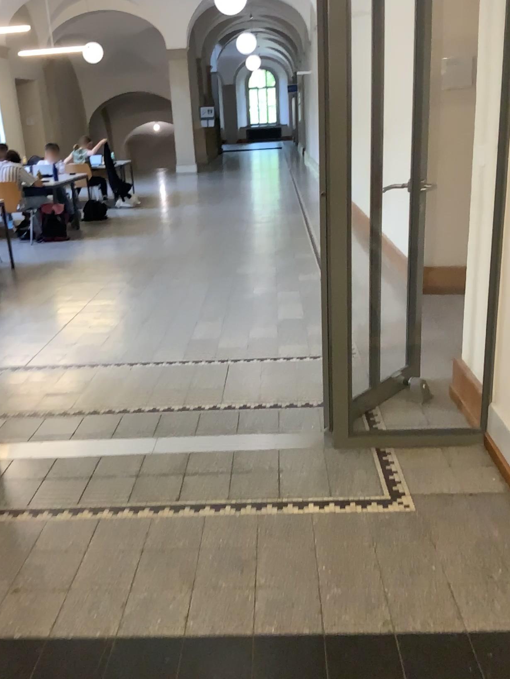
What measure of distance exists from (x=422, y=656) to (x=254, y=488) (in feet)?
3.24

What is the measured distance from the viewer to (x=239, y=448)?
2.99 metres

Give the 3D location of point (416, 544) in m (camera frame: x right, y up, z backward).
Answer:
(0.55, -0.70, -2.28)

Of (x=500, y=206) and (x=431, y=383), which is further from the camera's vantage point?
(x=431, y=383)

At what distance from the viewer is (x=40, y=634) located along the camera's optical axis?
1953mm

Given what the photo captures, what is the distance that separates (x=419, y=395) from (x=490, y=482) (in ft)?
2.53

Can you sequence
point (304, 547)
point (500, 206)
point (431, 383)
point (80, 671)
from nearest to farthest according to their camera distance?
point (80, 671) < point (304, 547) < point (500, 206) < point (431, 383)

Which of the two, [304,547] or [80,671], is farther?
[304,547]

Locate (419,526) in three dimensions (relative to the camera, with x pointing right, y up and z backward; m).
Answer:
(0.58, -0.66, -2.37)

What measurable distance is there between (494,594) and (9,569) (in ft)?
5.15

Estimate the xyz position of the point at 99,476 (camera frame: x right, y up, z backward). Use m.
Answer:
(-0.66, -0.58, -2.81)

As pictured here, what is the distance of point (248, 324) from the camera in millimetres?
4663

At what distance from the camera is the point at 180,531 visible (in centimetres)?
240

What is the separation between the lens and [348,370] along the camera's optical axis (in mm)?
2910

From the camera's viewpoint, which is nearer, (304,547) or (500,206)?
(304,547)

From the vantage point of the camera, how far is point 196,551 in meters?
2.30

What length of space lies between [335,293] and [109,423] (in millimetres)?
1360

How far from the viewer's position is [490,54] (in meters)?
2.45

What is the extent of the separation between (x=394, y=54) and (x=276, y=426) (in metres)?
2.03

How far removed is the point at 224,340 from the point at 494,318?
2021 millimetres

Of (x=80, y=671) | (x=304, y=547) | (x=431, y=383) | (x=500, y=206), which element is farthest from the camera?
(x=431, y=383)

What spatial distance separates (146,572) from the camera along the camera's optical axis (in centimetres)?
220

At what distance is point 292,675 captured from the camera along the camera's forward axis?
1777 millimetres
